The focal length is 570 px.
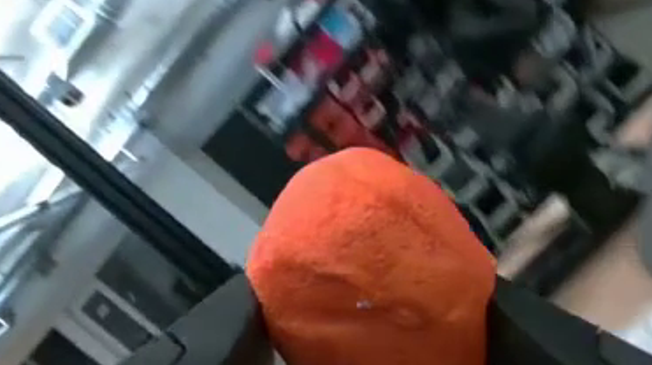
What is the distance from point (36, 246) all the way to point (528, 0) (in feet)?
18.060

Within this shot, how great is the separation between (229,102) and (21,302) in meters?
2.649

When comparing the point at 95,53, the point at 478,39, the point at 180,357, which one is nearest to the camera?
the point at 180,357

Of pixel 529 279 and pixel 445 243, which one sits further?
pixel 529 279

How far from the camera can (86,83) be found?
4.311 meters

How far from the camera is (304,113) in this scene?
2703mm

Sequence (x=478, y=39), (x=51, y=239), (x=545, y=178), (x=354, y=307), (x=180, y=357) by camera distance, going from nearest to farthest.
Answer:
(x=180, y=357)
(x=354, y=307)
(x=478, y=39)
(x=545, y=178)
(x=51, y=239)

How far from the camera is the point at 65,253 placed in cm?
514.0

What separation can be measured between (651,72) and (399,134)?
3.259 feet

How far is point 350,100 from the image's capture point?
2591mm

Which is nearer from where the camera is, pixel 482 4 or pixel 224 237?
pixel 482 4

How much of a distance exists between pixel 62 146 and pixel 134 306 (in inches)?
205.06

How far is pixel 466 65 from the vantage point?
18.55 inches

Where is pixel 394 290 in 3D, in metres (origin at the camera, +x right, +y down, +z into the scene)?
(0.010, 0.016, 0.086)

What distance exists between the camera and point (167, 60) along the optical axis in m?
4.850

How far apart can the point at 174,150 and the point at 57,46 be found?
4.392ft

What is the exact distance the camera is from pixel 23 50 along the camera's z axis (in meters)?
3.745

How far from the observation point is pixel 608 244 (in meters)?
0.639

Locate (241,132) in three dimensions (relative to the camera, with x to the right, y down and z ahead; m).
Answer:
(-0.735, -0.434, 4.885)

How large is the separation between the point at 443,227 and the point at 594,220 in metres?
0.625

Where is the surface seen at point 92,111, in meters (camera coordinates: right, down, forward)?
(-1.899, -0.578, 4.502)

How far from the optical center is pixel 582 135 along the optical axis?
0.621 metres
